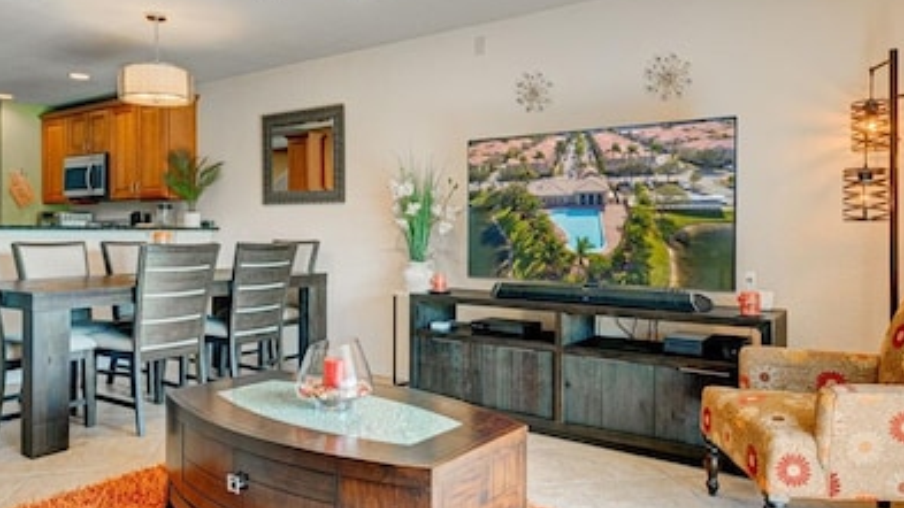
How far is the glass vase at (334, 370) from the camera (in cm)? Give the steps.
Endpoints: (296, 379), (372, 379)
Actual size ≈ 23.9 cm
Apparent size = 372 - 296 = 76 px
Focal length ≈ 700 px
Depth = focal length × actual size / apparent size = 700 × 23.9 / 76 = 220.1 cm
